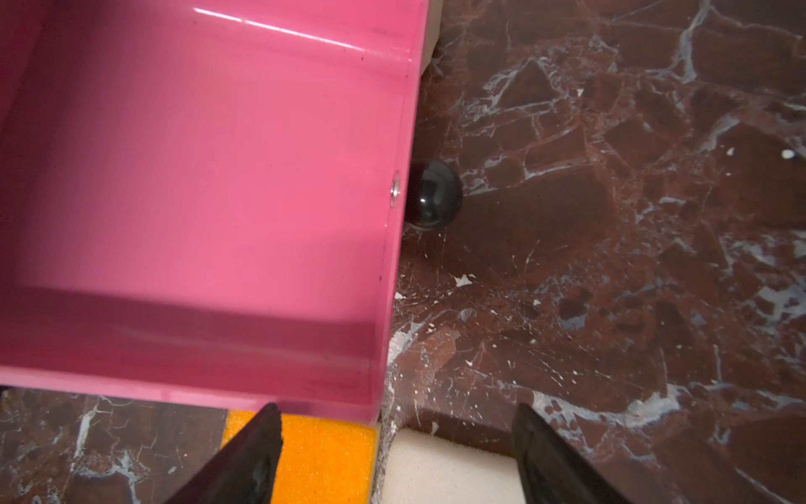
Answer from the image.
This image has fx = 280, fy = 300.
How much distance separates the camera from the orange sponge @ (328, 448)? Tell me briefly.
Around 19 centimeters.
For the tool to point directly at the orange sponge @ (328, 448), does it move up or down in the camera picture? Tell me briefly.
Shift down.
